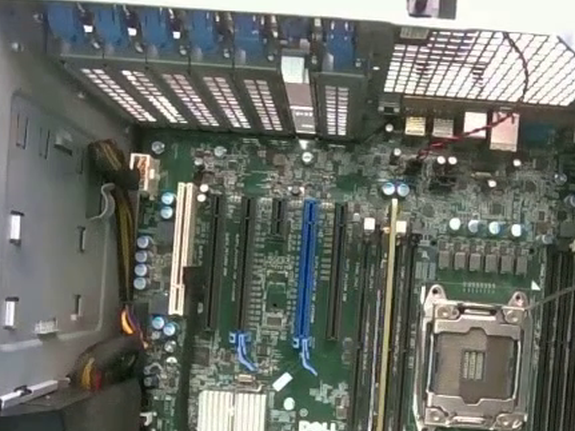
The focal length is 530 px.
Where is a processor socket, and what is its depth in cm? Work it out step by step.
Position in the image: (472, 347)
Opposite edges: (468, 427), (477, 303)
Size in the image = sqrt((477 - 468)^2 + (427 - 303)^2) = 124 px
True size ≈ 8.3 cm
Distance from the camera = focal length * true size / size in the image = 530 * 8.3 / 124 = 35.5 cm
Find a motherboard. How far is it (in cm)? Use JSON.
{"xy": [402, 335], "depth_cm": 35.3}
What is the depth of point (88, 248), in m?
0.30
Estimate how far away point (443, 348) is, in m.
0.35
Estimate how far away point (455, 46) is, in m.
0.25
